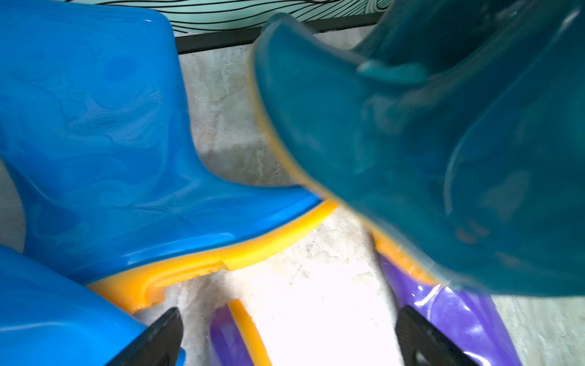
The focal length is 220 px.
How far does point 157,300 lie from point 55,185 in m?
0.11

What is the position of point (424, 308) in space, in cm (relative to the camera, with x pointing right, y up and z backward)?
(15.5, -13.8, -26.1)

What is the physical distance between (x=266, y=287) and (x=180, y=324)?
0.15 metres

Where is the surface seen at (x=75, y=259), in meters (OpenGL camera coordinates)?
(-0.146, -0.048, -0.148)

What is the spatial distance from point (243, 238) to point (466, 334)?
0.28 meters

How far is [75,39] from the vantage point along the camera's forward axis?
0.677 ft

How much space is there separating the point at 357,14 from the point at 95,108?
46.2cm

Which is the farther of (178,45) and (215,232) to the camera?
(178,45)

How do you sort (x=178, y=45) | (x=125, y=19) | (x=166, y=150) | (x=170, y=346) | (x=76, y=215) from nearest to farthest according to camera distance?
(x=170, y=346) → (x=76, y=215) → (x=166, y=150) → (x=125, y=19) → (x=178, y=45)

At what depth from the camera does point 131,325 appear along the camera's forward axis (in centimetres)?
13.9

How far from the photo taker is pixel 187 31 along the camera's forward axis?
0.30 m

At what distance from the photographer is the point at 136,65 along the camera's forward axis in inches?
8.77

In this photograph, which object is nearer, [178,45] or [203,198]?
[203,198]

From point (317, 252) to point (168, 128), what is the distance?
0.20 meters

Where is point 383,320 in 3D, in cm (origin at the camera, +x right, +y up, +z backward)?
(11.2, -15.9, -27.5)

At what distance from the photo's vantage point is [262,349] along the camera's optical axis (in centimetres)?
16.0

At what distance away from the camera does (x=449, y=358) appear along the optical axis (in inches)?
2.54

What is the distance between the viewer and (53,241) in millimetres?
150

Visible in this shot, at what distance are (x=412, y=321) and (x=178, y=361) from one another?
0.18 meters

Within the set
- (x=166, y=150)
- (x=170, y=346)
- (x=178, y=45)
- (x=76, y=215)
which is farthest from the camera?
(x=178, y=45)

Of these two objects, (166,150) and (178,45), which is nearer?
(166,150)

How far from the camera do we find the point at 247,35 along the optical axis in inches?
13.02

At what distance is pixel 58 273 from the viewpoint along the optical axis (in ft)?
0.45
